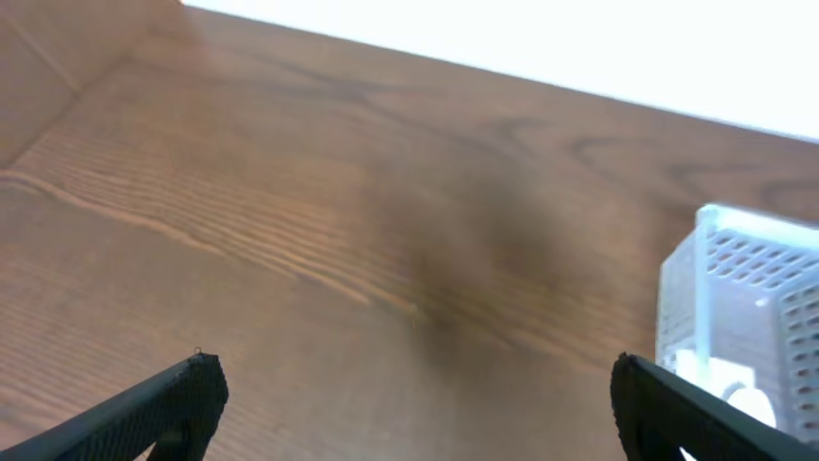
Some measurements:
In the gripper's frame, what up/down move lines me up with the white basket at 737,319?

down: 16.4cm

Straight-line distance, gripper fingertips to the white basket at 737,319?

approximately 40.9cm

